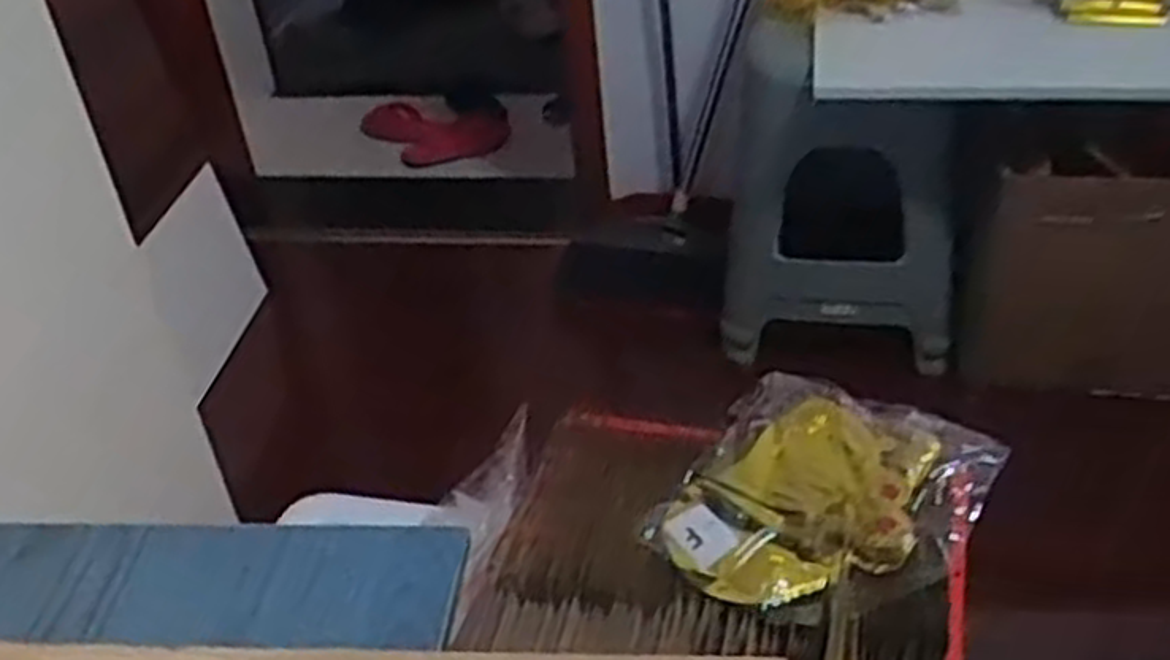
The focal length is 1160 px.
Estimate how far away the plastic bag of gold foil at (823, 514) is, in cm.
90.7
